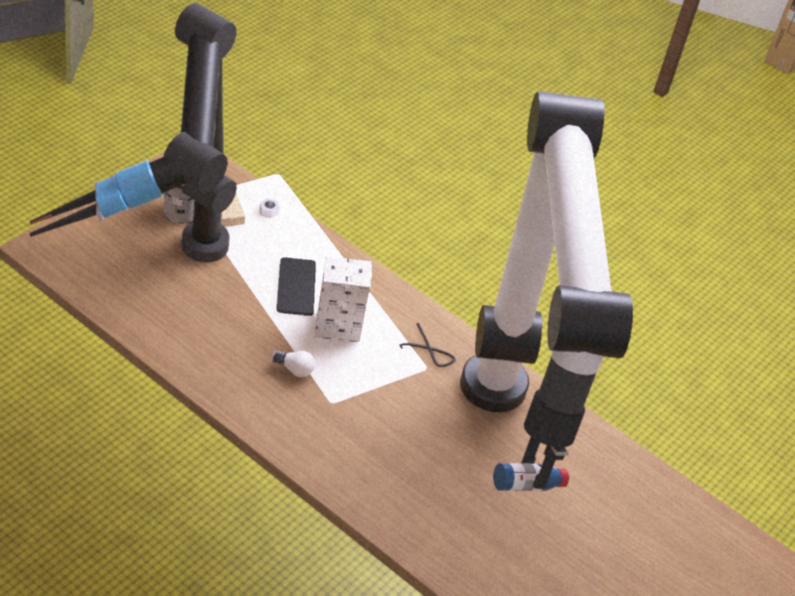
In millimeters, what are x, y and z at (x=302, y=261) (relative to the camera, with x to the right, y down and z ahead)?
(-193, -74, 3015)

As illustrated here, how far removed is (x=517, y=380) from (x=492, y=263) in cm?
135.5

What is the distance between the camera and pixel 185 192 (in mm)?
2896

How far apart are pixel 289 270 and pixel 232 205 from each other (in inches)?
8.10

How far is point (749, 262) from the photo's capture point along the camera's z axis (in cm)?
432.7

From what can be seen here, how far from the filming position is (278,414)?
273.7cm

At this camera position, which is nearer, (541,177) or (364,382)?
(541,177)

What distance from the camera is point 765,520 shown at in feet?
12.008

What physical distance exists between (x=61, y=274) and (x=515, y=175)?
1877mm

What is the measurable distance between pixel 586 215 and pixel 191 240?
98.2cm

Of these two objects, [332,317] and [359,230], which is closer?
[332,317]

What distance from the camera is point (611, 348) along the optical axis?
2195mm

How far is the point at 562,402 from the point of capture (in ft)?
7.380

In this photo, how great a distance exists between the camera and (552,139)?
7.831 ft

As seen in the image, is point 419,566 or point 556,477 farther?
point 419,566

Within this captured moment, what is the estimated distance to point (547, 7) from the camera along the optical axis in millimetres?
5108

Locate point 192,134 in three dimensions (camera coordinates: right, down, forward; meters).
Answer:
(-0.341, -0.272, 2.459)
